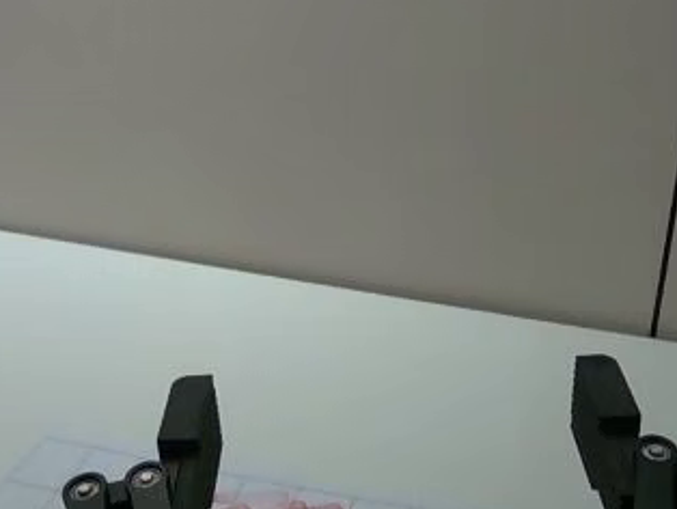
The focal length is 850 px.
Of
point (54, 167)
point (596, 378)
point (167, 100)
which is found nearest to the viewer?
point (596, 378)

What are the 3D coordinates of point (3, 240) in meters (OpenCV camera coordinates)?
(-0.286, -0.013, 0.738)

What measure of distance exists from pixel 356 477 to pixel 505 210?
221 mm

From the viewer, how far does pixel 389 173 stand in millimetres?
629

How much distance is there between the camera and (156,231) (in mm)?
719

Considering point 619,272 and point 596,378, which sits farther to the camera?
point 619,272

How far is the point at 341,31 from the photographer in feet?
1.93

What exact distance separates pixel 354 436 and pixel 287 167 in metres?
0.22

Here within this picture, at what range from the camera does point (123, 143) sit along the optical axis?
68.9cm

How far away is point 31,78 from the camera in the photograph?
0.69 metres

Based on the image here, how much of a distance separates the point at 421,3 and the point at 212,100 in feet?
0.60

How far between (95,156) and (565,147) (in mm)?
378

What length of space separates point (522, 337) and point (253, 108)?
0.861ft

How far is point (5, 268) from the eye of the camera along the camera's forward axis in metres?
0.70

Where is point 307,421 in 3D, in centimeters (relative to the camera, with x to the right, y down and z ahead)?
(-1.9, 10.6, 55.5)

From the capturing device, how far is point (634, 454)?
0.15 m

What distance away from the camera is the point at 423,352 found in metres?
0.61

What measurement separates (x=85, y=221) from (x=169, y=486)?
0.62 m

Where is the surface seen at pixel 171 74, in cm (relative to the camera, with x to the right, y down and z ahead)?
(-12.8, -13.8, 64.6)

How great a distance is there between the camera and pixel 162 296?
67.1 cm

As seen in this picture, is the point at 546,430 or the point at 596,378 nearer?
the point at 596,378

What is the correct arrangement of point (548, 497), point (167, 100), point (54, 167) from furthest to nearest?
1. point (54, 167)
2. point (167, 100)
3. point (548, 497)

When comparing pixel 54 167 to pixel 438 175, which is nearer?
pixel 438 175
